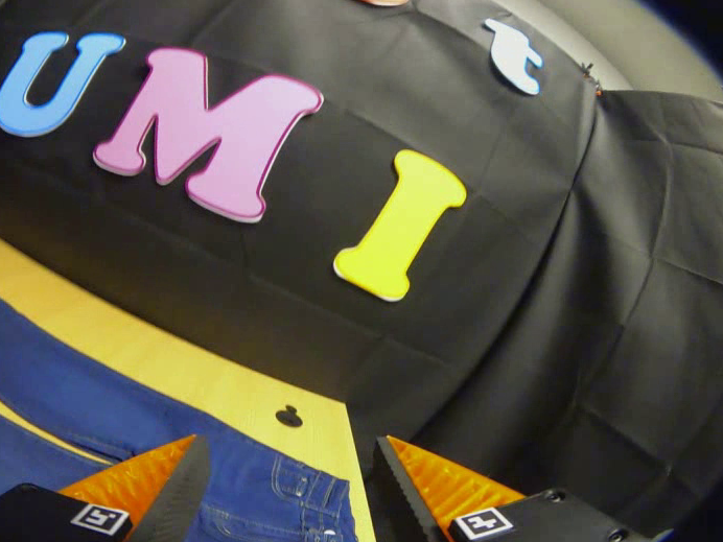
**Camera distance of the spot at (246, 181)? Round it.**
54 cm

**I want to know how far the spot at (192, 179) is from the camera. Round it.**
51 cm

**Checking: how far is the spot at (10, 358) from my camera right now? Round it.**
21 cm

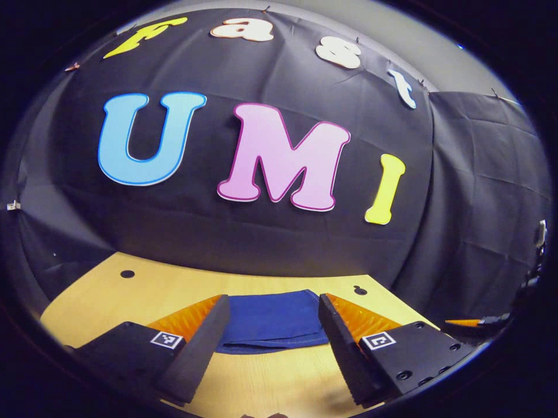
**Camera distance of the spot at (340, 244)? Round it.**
63 cm

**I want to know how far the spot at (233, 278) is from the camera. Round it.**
60 cm

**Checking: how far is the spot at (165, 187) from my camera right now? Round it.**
44 cm

